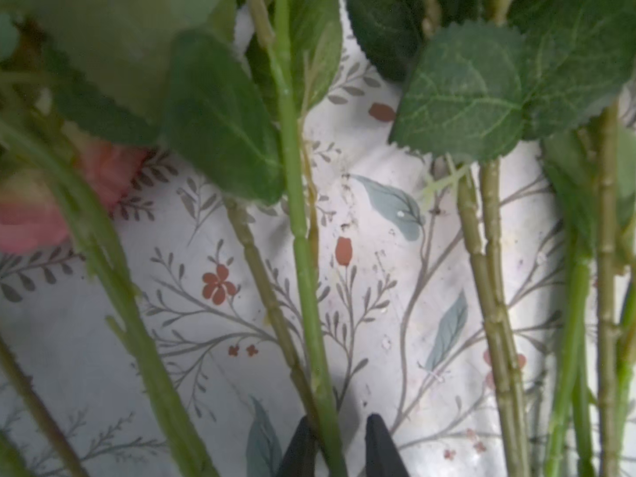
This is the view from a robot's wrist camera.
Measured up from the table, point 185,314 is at 0 millimetres.
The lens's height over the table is 108 millimetres.
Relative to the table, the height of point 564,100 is 30 millimetres.
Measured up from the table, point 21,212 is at 24 millimetres.
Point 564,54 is 32 millimetres above the table.
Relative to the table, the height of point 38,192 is 24 millimetres.
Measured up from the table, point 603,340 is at 19 millimetres.
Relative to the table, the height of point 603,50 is 32 millimetres.
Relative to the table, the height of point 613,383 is 19 millimetres.
